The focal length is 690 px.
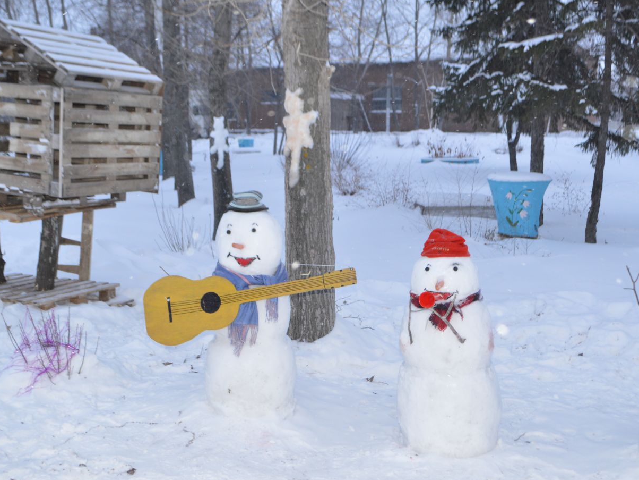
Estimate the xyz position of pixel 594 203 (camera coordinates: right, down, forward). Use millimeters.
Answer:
(4357, -573, 11055)

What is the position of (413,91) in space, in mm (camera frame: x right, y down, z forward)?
(4080, -6454, 30685)

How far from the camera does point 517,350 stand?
604cm

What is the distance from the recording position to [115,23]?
1653cm

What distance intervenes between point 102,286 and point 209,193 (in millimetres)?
10094

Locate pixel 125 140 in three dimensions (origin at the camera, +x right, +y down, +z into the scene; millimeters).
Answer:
(-1821, -926, 6568)

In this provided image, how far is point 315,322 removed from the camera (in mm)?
5872

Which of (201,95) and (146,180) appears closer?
(146,180)

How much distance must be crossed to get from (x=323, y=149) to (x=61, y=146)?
87.4 inches

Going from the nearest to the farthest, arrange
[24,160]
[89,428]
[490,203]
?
[89,428], [24,160], [490,203]

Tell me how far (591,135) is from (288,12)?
7.53 meters

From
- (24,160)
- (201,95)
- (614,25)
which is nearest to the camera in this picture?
(24,160)

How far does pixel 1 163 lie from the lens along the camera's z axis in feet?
20.7

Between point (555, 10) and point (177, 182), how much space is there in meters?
8.45

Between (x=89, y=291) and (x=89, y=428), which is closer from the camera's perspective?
(x=89, y=428)

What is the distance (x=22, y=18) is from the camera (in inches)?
691

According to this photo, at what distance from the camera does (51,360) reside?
4.94 m

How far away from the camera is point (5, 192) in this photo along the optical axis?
6.52 metres

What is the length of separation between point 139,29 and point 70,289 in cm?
893

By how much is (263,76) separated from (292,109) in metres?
20.7

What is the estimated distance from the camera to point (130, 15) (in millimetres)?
14563

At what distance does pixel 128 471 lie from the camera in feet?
12.3

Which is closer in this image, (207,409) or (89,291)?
(207,409)
